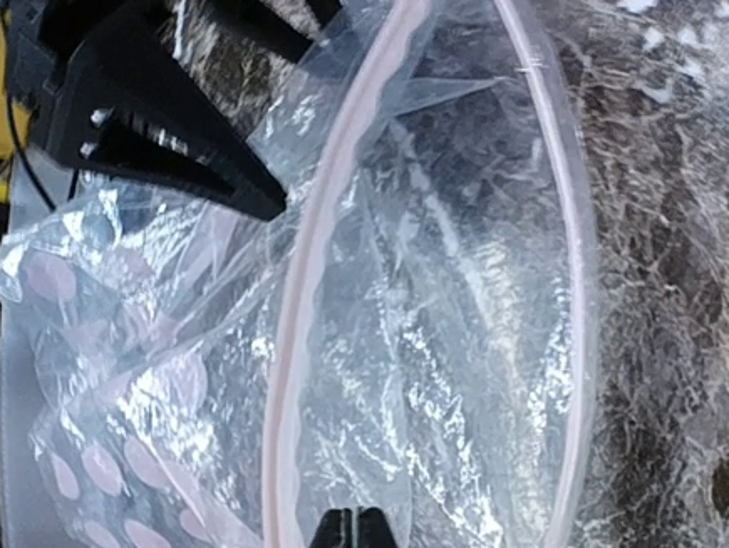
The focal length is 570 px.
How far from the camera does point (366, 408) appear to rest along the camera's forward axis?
196mm

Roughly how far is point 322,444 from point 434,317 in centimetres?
6.3

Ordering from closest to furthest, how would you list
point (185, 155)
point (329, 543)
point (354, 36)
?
1. point (329, 543)
2. point (185, 155)
3. point (354, 36)

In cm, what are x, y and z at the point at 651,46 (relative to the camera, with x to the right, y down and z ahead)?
(8.1, -6.3, 13.9)

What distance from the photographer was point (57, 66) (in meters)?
0.133

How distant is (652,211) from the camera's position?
5.38 inches

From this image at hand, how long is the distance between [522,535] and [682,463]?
52 mm

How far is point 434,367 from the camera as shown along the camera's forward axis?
181 millimetres

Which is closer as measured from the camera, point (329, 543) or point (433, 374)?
point (329, 543)

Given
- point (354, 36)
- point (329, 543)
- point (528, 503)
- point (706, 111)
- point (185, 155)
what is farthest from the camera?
point (354, 36)

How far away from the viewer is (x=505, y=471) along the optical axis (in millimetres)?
158

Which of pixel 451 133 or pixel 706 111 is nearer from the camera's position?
pixel 706 111

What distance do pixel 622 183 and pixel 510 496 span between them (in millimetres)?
94

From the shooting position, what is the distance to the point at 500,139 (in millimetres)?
173

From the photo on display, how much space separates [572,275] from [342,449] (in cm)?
10.0

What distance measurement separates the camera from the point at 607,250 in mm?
145

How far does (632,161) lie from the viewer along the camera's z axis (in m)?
0.142

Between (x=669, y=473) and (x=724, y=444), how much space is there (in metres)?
0.016

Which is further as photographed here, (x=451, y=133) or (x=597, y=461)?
(x=451, y=133)

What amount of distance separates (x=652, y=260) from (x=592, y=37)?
2.74 inches

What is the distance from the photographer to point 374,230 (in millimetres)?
207

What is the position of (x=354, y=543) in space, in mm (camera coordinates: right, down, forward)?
(-1, 41, 81)

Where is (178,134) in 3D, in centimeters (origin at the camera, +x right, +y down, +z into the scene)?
(-5.0, -3.7, 14.5)
